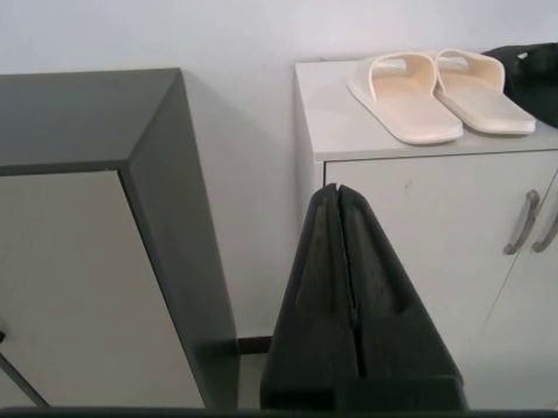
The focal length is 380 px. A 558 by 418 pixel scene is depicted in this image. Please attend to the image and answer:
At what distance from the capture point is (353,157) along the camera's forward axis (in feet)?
1.00

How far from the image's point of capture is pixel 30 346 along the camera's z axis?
0.43 m

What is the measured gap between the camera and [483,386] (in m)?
0.54

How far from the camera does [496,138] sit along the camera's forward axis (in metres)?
0.30

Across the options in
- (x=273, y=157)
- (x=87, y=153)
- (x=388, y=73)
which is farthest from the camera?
(x=273, y=157)

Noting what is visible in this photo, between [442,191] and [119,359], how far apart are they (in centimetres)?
40.3

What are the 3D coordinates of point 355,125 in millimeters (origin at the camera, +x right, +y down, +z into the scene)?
(68, -74, 334)

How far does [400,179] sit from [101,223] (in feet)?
0.85

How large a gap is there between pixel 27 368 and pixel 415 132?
49.7cm

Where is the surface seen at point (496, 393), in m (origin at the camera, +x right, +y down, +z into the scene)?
(0.336, 0.284, 0.552)

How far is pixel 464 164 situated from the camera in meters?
0.31

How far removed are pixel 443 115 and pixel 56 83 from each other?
16.28 inches

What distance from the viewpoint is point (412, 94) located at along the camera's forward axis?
1.152ft

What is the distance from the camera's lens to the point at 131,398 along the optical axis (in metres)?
0.51

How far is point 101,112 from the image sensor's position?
37.7cm

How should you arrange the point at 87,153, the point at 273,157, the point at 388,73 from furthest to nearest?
1. the point at 273,157
2. the point at 388,73
3. the point at 87,153

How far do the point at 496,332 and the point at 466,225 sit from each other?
0.20m

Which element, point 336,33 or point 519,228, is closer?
point 519,228

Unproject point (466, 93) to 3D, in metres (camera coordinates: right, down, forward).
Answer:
(0.177, -0.109, 0.344)

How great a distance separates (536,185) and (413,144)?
0.417 feet

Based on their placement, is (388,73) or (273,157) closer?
(388,73)

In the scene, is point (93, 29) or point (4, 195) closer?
point (4, 195)

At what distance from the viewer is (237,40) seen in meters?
0.45
